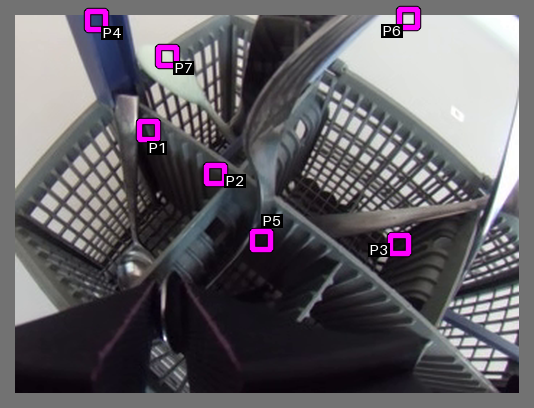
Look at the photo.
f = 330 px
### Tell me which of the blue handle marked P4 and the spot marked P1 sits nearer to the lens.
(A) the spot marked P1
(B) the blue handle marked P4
B

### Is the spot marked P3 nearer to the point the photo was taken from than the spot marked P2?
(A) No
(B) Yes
A

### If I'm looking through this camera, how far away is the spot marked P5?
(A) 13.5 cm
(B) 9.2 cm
A

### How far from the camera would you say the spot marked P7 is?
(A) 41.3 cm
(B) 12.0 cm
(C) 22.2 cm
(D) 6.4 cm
B

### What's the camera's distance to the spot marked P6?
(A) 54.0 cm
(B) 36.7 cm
B

